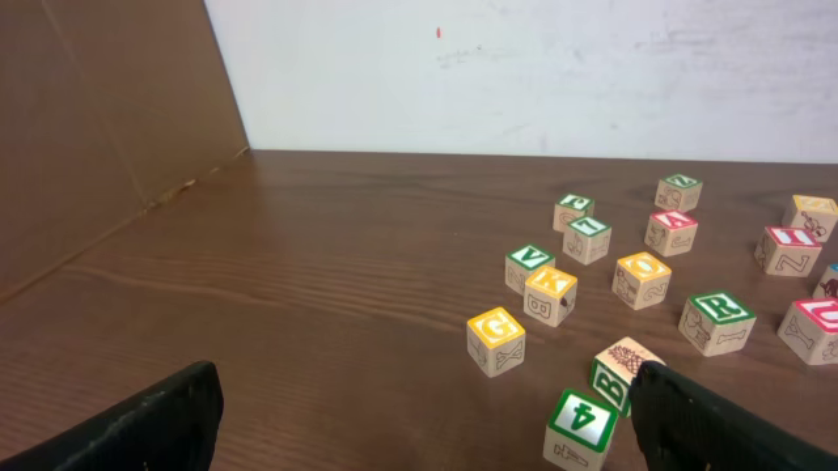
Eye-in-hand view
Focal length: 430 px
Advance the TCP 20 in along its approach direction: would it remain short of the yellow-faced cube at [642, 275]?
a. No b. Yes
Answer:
a
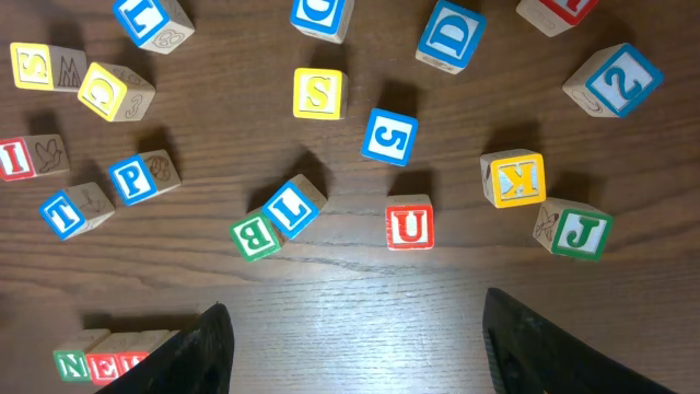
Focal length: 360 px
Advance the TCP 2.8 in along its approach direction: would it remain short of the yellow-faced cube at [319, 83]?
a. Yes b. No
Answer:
a
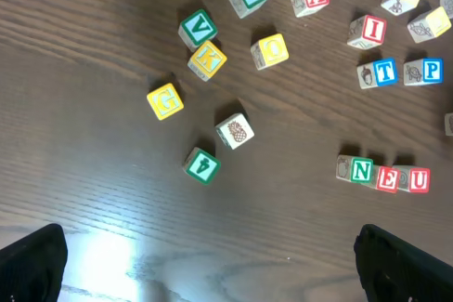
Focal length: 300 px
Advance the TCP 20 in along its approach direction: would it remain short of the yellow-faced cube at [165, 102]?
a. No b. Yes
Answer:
a
